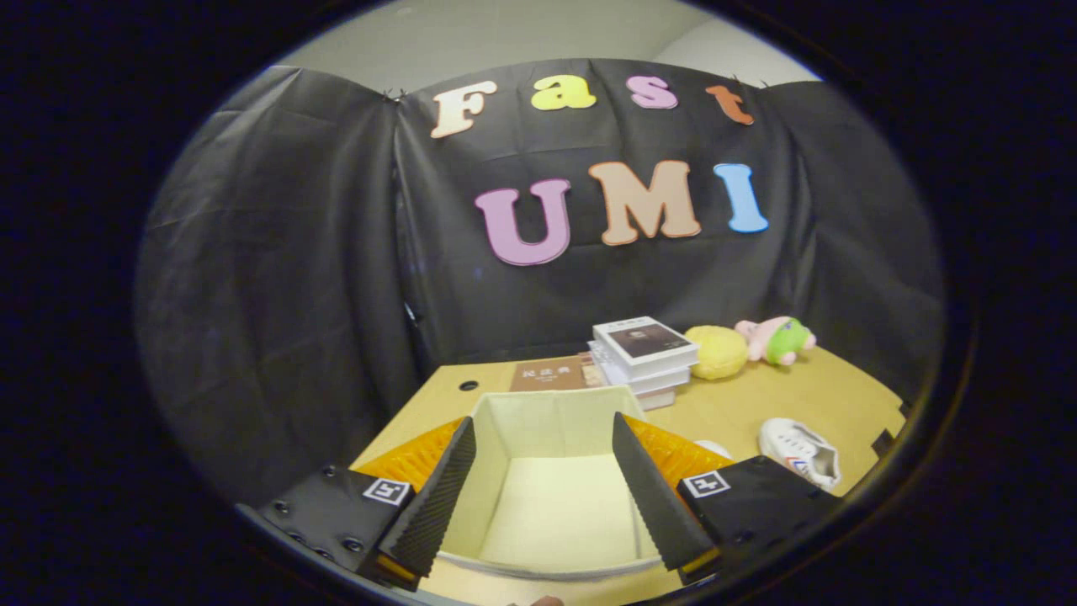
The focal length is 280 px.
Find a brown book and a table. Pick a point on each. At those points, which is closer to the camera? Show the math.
Brown book: at (549, 374), depth ~ 67.1 cm
Table: at (757, 404), depth ~ 41.5 cm
Comparison: 41.5 < 67.1
Closer: table
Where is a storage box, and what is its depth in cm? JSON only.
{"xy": [547, 471], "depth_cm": 34.6}
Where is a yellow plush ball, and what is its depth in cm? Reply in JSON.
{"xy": [718, 353], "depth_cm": 53.0}
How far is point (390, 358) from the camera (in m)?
0.813
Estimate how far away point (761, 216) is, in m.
0.776
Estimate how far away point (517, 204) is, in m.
0.885
